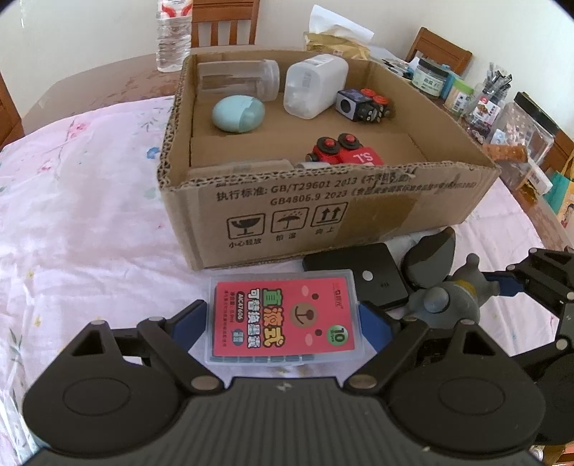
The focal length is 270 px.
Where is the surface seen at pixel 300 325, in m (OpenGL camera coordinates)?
(0.008, -0.045, -0.136)

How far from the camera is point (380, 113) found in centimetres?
26.8

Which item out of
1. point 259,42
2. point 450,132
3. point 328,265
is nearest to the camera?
point 328,265

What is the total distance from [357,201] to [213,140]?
0.144 meters

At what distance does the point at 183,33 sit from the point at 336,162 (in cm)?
37.3

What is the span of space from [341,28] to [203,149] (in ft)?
1.340

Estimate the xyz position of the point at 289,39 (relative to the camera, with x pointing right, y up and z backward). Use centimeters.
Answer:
(2.6, 96.2, -101.4)

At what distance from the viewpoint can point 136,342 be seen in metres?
0.082

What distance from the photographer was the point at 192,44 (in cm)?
85.9

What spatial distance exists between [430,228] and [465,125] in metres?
0.385

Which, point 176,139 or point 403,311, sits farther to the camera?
point 403,311

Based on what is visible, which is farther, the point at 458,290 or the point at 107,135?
the point at 107,135

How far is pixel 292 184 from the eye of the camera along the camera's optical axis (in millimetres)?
122

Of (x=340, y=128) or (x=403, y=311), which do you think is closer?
(x=403, y=311)

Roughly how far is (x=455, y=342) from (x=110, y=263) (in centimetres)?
19.9

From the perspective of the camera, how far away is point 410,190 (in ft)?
0.494

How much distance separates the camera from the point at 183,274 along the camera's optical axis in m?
0.164

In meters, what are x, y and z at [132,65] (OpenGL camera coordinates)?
(-0.307, 0.356, -0.390)

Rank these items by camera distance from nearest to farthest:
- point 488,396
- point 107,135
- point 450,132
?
point 488,396, point 450,132, point 107,135

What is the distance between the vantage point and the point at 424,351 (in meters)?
0.081

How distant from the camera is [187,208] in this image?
0.117 metres

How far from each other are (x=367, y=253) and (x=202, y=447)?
16.8 cm

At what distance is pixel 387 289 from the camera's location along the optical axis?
0.169 meters
